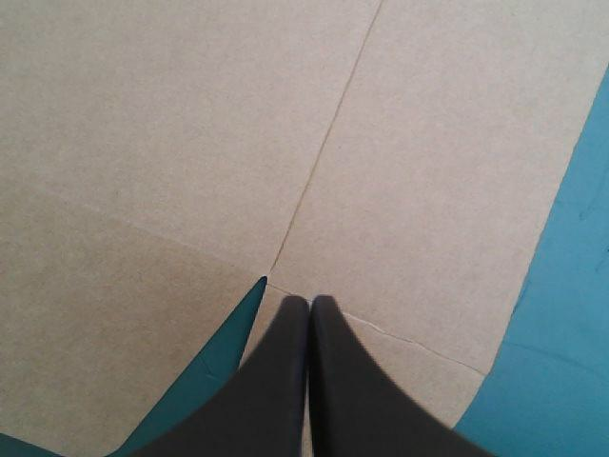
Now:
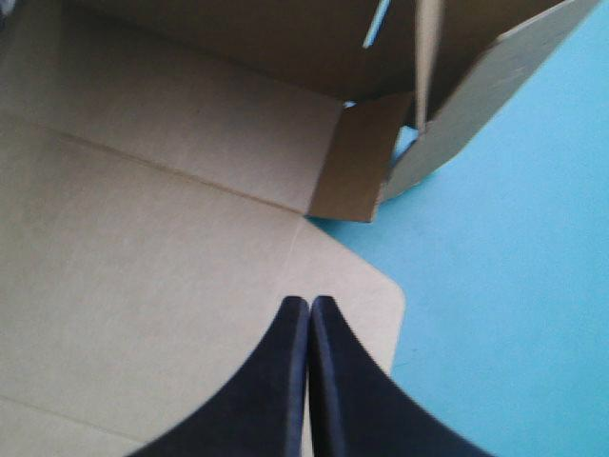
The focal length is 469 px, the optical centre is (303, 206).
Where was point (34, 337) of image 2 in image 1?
[15, 141]
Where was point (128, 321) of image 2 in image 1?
[167, 144]
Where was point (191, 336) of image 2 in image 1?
[267, 189]
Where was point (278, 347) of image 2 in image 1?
on the gripper
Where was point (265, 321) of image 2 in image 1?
[392, 188]
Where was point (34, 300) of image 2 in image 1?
[17, 80]
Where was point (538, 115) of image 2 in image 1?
out of view
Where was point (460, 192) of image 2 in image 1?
out of view
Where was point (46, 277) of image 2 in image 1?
[37, 44]
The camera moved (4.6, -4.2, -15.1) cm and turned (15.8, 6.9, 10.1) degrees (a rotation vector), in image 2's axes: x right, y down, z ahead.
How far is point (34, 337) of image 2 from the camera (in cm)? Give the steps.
Match in image 1: (15, 141)
Lens distortion: small
With the camera's turn undone = (15, 141) rotated by (-15.8, -6.9, -10.1) degrees = (-71, 333)
Disparity in x = -71 - 34 = -105 px
Pixels from centre = -71 - 303 = -374 px
Depth = (focal length * move right - pixels from centre * move ahead) / disparity = (469 * 4.6 - (-374) * (-15.1)) / (-105) = (2157.4 - 5647.4) / (-105) = -3490 / (-105) = 33.2 cm
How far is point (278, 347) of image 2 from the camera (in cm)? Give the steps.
Match in image 1: it moves with the camera, so can't triangulate
Depth: about 9.1 cm
